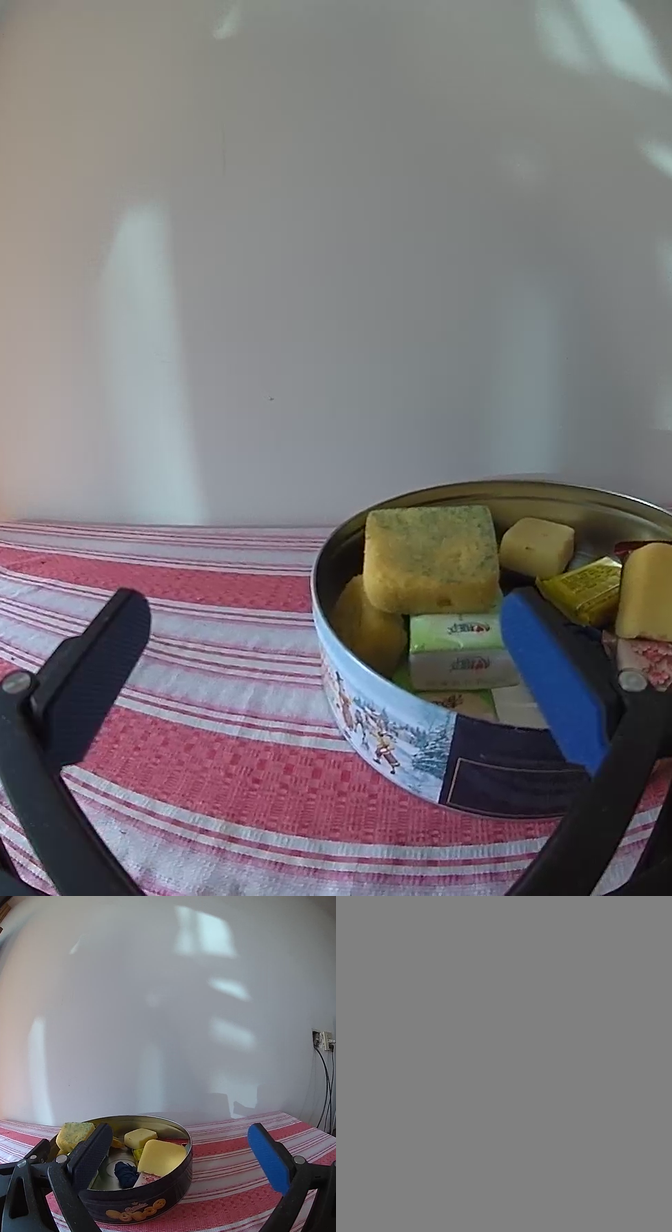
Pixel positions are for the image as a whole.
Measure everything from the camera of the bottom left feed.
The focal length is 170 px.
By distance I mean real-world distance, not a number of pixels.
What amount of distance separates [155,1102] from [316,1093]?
68.1 centimetres

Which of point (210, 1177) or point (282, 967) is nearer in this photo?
point (210, 1177)

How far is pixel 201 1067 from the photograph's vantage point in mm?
462

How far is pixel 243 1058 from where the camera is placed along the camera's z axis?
18.38 inches

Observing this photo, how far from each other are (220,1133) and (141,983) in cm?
47.0

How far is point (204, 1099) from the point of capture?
18.42 inches

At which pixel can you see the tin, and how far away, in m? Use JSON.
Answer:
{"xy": [135, 1205], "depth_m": 0.127}

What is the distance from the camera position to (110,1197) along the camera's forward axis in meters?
0.118

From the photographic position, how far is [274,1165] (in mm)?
59

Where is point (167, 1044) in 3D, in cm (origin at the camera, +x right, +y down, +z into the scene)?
(-0.2, -5.4, 45.5)

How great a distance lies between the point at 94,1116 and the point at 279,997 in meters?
0.740

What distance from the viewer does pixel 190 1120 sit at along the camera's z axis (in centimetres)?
46.9

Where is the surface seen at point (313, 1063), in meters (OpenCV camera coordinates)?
(0.596, -0.016, 0.485)

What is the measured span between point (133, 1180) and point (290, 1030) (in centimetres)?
64.0

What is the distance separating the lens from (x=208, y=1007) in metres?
0.454

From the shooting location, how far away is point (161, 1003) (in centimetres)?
44.8

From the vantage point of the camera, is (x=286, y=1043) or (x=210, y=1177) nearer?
(x=210, y=1177)
